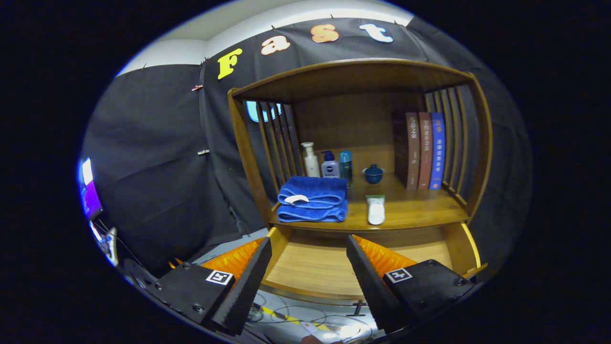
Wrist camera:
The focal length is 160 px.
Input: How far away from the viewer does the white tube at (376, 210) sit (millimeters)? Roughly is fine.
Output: 346 mm
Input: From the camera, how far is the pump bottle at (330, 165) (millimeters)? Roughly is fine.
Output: 518 mm
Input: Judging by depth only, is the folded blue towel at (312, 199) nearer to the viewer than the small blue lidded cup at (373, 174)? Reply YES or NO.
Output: YES
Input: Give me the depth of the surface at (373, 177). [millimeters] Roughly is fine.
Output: 480 mm
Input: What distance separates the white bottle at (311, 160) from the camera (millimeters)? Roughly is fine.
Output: 524 mm
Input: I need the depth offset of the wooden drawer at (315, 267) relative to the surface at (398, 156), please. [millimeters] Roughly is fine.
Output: -142 mm
